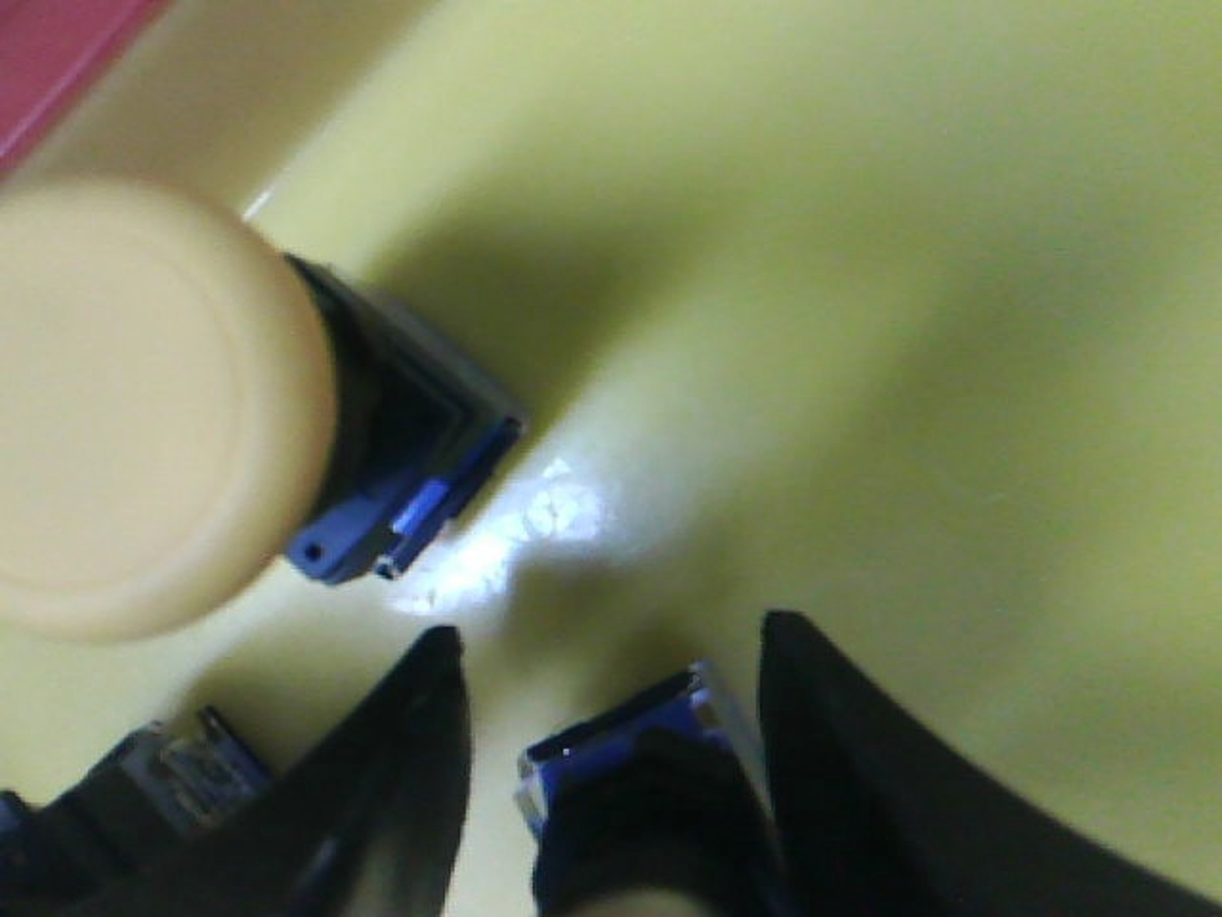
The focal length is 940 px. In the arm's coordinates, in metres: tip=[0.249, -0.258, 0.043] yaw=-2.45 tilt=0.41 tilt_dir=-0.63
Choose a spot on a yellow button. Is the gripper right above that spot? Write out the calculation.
Yellow button: at (623, 812)
Spot straight below the gripper: (648, 648)
Gap right in the image: about -0.001 m
Gap up in the image: about -0.012 m
Image right, in the arm's axes = (cos(yaw), sin(yaw)) = (cos(-2.45), sin(-2.45)) = (-0.770, -0.638)
Image up, in the arm's axes = (-sin(yaw), cos(yaw)) = (0.638, -0.770)
Move = gap right * image right + gap up * image up = -0.001 * (-0.770, -0.638) + (-0.012) * (0.638, -0.770) = (-0.007, 0.010) m
Target = tip + move = (0.249, -0.258) + (-0.007, 0.010) = (0.242, -0.248) m
Distance to move = sqrt((-0.007)^2 + 0.010^2) = 0.012 m
Lined up (within 0.02 m)? 0.012 < 0.02, so yes
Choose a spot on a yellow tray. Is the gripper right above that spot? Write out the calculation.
Yellow tray: at (915, 287)
Spot straight below the gripper: (648, 648)
Gap right in the image: about 0.042 m
Gap up in the image: about 0.054 m
Image right, in the arm's axes = (cos(yaw), sin(yaw)) = (cos(-2.45), sin(-2.45)) = (-0.770, -0.638)
Image up, in the arm's axes = (-sin(yaw), cos(yaw)) = (0.638, -0.770)
Move = gap right * image right + gap up * image up = 0.042 * (-0.770, -0.638) + 0.054 * (0.638, -0.770) = (0.002, -0.068) m
Target = tip + move = (0.249, -0.258) + (0.002, -0.068) = (0.251, -0.326) m
Distance to move = sqrt(0.002^2 + (-0.068)^2) = 0.068 m
Lined up (within 0.02 m)? 0.068 >= 0.02, so no
